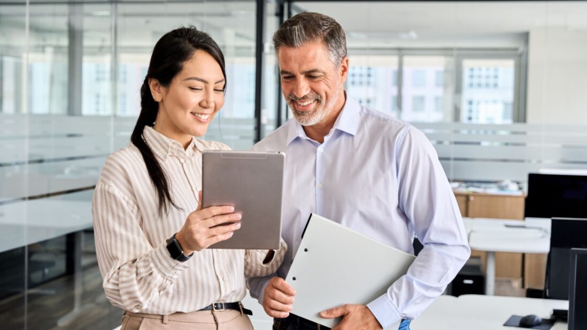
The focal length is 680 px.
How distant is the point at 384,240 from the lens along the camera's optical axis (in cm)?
183

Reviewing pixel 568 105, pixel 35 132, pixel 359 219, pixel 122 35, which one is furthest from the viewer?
pixel 568 105

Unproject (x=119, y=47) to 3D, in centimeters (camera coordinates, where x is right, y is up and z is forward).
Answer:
(-106, 72, 412)

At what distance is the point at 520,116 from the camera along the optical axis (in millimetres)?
7522

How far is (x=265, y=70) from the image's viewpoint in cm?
733

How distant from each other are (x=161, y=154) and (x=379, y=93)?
6.41 m

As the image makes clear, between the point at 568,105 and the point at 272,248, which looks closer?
the point at 272,248

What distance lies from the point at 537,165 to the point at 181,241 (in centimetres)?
677

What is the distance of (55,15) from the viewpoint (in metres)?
3.52

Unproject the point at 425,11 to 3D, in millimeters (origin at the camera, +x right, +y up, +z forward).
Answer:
(1495, 1741, 7693)

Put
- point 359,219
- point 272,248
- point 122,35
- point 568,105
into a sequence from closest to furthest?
point 272,248 → point 359,219 → point 122,35 → point 568,105

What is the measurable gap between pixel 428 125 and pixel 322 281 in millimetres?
6173

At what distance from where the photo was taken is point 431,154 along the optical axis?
1.76m

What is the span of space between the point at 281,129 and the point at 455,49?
599 cm

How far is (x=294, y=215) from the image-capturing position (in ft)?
6.10

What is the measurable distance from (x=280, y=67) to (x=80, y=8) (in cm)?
236

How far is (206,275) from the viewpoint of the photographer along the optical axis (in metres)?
1.57

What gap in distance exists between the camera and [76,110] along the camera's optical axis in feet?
12.3

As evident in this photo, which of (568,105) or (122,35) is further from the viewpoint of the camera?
(568,105)

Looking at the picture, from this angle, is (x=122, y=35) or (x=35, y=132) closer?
(x=35, y=132)

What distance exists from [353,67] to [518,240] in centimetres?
336

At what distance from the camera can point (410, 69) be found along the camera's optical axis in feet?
25.3

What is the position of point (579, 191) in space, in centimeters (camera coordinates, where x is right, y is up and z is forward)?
(202, -19, 484)
